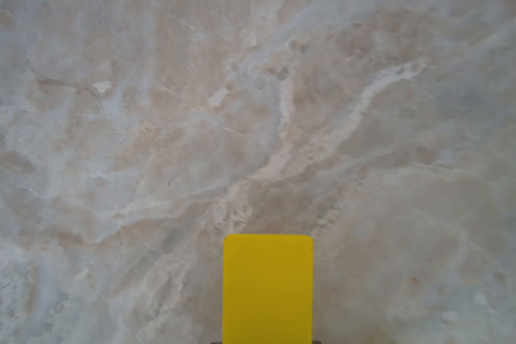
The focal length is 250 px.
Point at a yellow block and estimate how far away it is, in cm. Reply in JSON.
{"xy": [267, 262], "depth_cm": 8.3}
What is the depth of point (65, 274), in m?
0.11
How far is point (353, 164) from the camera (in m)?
0.12
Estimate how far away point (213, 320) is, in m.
0.11
